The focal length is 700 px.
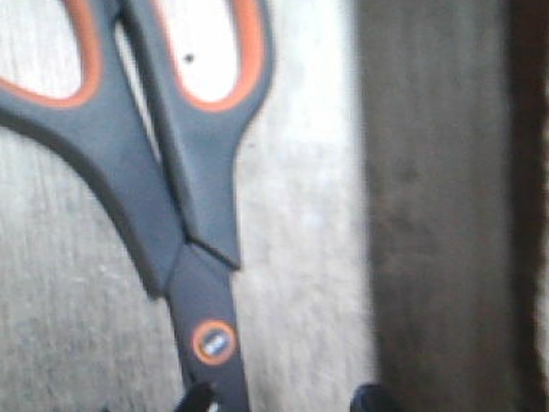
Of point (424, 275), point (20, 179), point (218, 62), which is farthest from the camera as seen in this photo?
point (424, 275)

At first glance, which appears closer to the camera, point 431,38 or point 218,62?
point 218,62

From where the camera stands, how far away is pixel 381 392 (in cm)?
16.4

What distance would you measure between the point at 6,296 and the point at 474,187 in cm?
13.1

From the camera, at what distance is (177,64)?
17.3 centimetres

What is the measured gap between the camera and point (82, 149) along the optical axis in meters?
0.16

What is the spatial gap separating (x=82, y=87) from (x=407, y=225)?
3.69 inches

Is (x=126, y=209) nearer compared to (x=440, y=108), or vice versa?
(x=126, y=209)

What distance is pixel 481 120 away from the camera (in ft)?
0.68

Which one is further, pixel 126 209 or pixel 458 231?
pixel 458 231

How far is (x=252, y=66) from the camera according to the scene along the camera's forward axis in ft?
0.59

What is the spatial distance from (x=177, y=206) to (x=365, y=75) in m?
0.06

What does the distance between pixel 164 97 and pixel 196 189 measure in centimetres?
2.2

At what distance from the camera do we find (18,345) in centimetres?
15.4

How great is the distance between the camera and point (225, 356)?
17.2 centimetres

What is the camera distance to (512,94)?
128mm

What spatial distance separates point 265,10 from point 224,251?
6.2 centimetres

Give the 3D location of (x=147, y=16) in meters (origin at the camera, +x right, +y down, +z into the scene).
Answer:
(-0.029, -0.043, 0.166)

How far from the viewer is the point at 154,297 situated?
0.17 metres

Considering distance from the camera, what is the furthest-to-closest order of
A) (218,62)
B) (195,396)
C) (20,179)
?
1. (218,62)
2. (20,179)
3. (195,396)

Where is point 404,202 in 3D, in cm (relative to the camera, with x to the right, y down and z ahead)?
(3.7, -0.1, 19.8)

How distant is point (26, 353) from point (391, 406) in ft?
0.28

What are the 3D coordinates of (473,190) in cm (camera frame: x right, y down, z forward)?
(5.9, -0.4, 20.8)
